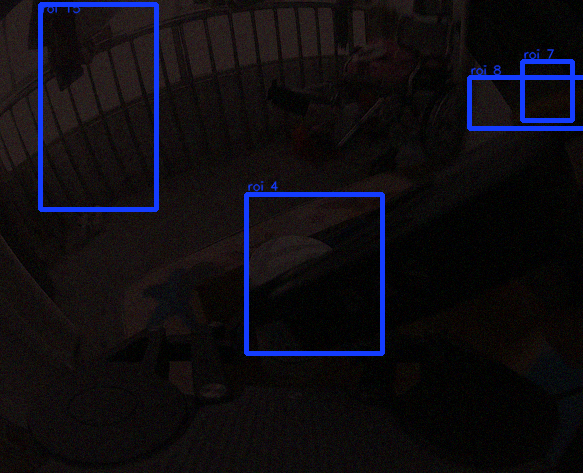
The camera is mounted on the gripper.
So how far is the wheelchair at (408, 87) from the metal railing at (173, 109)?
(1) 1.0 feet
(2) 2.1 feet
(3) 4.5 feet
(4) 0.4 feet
3
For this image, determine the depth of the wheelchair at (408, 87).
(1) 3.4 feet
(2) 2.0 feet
1
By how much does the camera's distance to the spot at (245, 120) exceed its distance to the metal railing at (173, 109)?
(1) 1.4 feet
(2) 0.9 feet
2
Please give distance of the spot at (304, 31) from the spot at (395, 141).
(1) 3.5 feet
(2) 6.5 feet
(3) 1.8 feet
1
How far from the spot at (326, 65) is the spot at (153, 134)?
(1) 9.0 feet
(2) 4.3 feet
2
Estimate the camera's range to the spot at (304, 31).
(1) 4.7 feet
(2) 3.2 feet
1
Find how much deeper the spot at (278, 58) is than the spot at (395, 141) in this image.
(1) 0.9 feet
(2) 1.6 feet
1
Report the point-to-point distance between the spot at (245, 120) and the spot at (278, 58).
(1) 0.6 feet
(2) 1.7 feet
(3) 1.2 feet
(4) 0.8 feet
2
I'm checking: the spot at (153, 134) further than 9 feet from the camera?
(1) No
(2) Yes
1
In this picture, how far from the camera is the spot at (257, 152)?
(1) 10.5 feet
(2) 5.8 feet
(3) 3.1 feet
2
